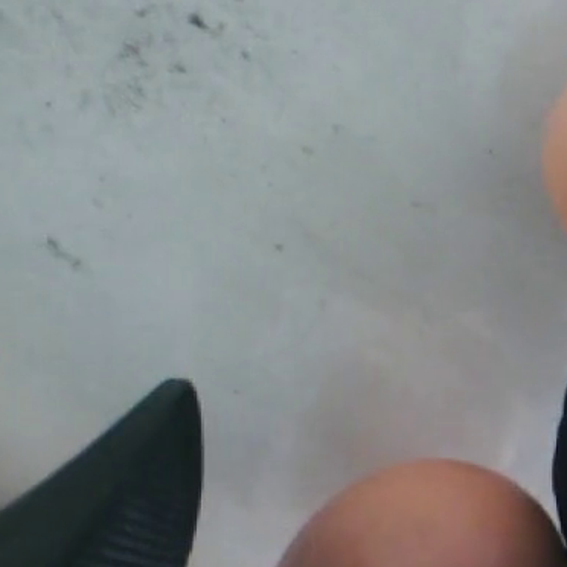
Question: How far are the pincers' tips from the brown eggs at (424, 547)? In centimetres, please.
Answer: 2.4 centimetres

